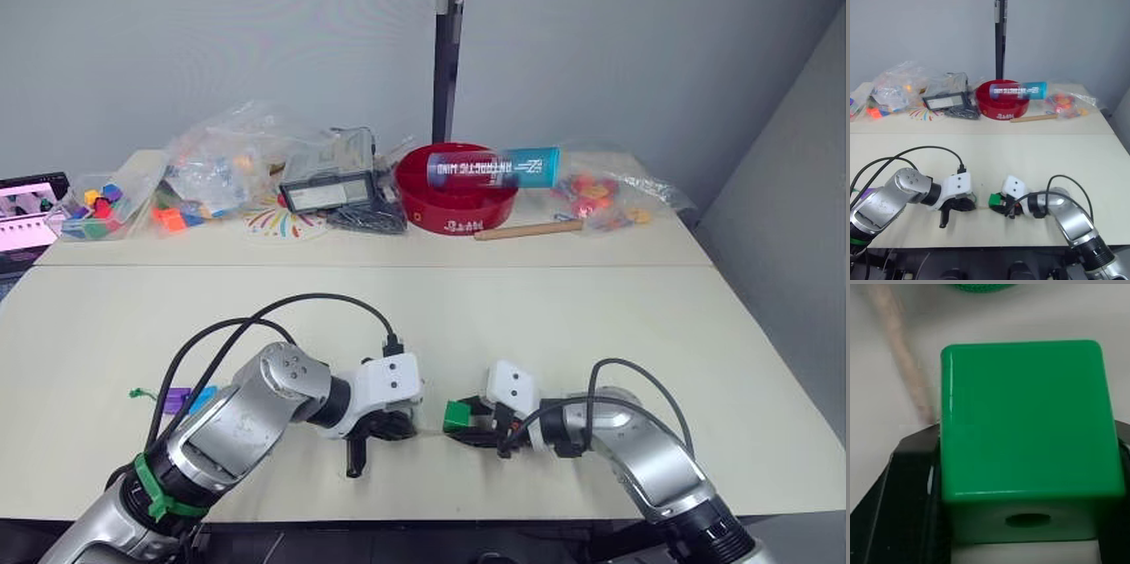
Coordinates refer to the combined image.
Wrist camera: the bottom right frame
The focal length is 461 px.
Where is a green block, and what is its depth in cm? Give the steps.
Position in the image: (1027, 424)
Edge pixels: (942, 445), (1117, 438)
Size in the image = √((1117 - 942)² + (445 - 438)²) = 175 px
True size ≈ 2.6 cm
Depth = focal length · true size / size in the image = 461 · 2.6 / 175 = 6.8 cm
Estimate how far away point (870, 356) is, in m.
0.111
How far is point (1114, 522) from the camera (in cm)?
7.7
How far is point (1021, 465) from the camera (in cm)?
6.8
